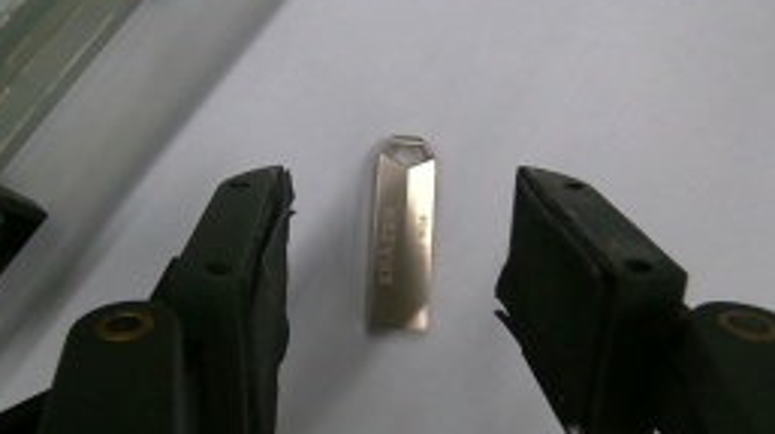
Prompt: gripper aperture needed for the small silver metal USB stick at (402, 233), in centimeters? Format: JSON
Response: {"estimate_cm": 1.2}

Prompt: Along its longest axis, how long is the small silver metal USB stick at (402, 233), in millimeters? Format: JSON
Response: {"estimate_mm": 39}

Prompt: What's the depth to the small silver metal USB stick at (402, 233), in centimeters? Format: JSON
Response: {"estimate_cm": 13.1}

